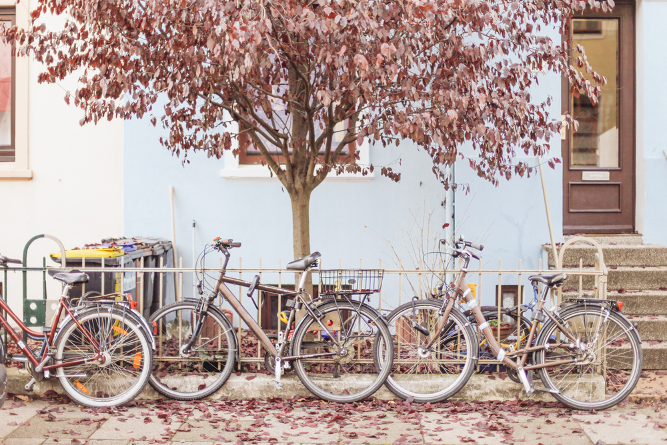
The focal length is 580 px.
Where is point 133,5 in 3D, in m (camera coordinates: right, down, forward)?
(-1.41, -1.52, 4.06)

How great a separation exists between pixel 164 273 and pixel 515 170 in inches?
146

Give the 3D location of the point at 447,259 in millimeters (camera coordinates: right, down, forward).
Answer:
(1241, 400, 6297)

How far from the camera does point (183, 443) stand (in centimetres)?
373

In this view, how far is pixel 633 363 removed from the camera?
14.7 ft

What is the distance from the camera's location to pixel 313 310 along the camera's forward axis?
4465mm

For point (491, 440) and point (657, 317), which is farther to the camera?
point (657, 317)

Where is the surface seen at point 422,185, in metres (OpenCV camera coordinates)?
(1.05, -0.44, 6.80)

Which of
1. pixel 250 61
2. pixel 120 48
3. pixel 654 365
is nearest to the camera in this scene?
pixel 250 61

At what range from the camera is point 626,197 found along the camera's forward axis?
22.5 feet

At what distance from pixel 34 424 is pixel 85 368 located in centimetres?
54

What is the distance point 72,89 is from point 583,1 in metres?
5.63

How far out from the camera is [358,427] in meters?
4.02

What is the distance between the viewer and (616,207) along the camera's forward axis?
685 centimetres

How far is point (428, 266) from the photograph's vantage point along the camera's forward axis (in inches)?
229

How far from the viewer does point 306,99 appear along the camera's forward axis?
4.62 metres

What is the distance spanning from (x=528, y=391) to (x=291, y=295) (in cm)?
195

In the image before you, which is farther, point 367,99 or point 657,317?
point 657,317

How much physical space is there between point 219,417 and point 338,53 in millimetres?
2711

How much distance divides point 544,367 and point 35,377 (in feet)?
12.8

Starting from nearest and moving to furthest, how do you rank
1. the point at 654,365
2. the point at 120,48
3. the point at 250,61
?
the point at 250,61 < the point at 120,48 < the point at 654,365

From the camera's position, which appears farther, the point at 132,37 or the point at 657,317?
the point at 657,317

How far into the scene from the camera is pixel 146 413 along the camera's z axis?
4254mm
